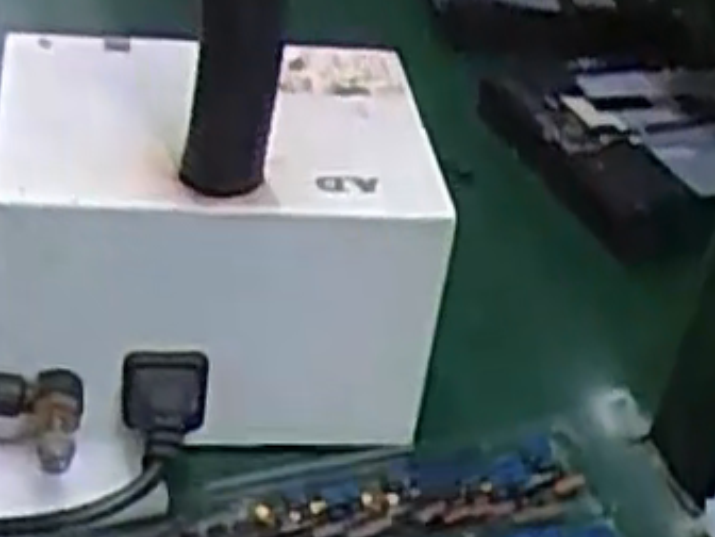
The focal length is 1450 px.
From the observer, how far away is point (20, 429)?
0.502 m

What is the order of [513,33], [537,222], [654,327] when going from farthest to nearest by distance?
[513,33]
[537,222]
[654,327]

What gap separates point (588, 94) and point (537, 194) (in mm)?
114

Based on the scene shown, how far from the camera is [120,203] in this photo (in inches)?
18.64

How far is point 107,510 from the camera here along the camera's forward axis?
0.476 meters

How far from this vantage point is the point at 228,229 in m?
0.475

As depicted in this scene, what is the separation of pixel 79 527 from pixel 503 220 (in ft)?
0.996

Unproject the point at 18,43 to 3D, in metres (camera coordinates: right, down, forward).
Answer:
(-0.133, -0.088, 0.564)

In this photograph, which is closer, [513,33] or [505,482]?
[505,482]

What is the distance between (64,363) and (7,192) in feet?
0.227

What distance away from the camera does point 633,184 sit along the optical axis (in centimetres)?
72.3

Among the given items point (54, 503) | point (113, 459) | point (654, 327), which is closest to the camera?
point (54, 503)

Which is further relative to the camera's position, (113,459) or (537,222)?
(537,222)

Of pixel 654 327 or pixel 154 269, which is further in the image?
pixel 654 327

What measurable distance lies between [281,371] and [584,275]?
20.7cm

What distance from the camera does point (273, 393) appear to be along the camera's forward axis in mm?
517

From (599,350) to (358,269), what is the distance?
173mm

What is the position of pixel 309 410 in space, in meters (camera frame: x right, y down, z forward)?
(-0.017, 0.051, 0.523)

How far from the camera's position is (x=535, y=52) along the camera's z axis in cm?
87.1

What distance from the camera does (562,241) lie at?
0.702 m

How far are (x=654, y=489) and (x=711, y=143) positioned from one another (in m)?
0.285

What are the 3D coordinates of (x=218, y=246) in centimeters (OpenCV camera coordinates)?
(-4.6, -0.7, 48.0)

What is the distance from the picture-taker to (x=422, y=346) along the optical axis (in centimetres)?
50.5
